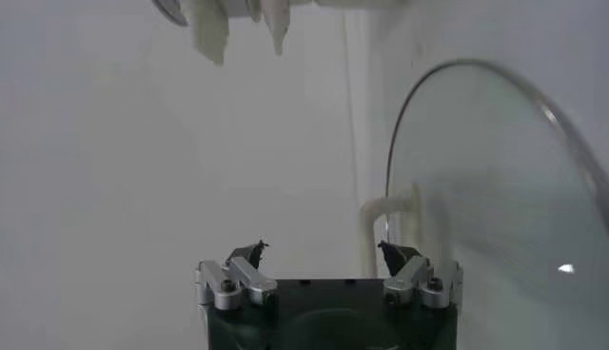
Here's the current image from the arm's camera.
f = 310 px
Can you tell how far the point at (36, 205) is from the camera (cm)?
49.0 cm
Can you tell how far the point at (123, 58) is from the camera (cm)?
50.0 cm
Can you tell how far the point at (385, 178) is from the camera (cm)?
40.4 cm
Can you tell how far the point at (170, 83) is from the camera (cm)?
51.5 cm
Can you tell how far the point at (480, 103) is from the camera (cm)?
20.1 cm
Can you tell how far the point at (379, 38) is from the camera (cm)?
38.5 cm
